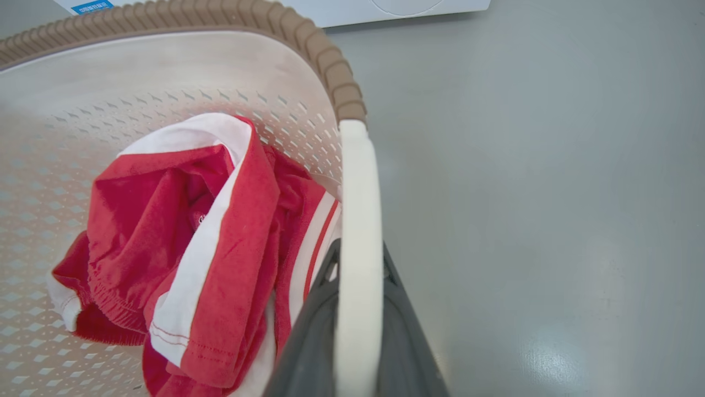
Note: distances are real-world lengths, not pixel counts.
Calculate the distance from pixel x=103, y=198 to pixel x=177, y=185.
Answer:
About 45 mm.
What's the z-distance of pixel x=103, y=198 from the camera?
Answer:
About 168 mm.
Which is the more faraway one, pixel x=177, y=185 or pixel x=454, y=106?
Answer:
Pixel x=454, y=106.
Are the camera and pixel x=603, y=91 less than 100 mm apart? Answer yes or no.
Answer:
No.
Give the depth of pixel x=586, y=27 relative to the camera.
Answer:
About 352 mm.
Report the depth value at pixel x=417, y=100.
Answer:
About 389 mm.
